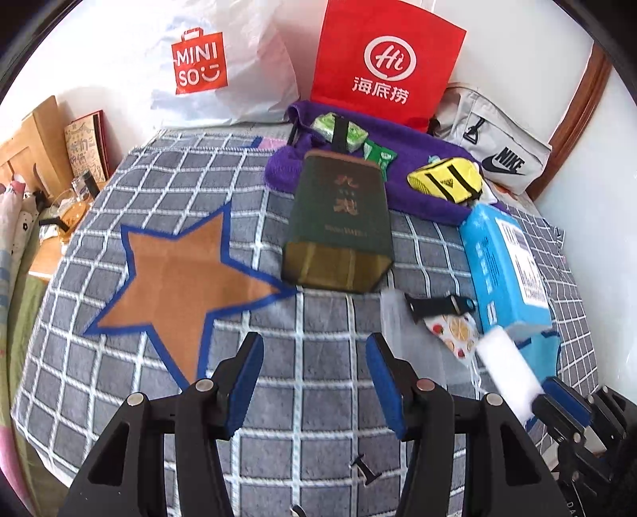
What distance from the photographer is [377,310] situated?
0.682 feet

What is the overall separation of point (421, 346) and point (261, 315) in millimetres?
141

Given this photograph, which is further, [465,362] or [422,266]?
[422,266]

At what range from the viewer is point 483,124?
12.80 inches

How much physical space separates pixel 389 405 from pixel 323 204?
0.14 m

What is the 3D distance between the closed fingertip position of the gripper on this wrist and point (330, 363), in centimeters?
5.9

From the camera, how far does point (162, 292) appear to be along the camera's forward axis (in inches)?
7.14

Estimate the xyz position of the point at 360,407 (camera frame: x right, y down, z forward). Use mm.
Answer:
(35, 99, 164)

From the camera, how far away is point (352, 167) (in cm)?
21.0

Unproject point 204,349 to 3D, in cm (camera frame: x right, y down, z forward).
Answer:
(-8.3, 5.6, 16.6)

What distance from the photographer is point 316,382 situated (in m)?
0.17

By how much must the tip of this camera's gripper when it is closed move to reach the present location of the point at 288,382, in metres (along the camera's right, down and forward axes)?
(-0.019, 0.042, 0.035)

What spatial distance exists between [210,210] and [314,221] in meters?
0.13

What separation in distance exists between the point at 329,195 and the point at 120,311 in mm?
207

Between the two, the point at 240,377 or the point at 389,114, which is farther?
the point at 389,114

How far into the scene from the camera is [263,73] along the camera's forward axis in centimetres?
24.8

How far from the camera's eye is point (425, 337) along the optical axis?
7.96 inches

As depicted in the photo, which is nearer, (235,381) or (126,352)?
(235,381)

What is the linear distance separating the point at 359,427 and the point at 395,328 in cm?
8.9

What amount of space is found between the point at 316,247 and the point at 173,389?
0.488 feet

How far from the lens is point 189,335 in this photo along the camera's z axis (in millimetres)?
169

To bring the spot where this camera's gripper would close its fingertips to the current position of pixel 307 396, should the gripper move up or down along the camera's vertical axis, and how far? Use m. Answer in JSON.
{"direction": "down", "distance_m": 0.052}

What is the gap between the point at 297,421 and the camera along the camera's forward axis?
0.15 m

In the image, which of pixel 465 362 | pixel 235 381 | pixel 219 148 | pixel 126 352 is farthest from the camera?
pixel 219 148

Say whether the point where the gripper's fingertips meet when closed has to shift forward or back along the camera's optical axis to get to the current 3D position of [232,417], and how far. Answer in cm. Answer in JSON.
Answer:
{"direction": "back", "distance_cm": 6.3}

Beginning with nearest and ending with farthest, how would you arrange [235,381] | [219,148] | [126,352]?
[235,381], [126,352], [219,148]

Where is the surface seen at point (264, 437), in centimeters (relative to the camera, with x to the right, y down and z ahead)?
(-3.5, 11.3, 14.3)
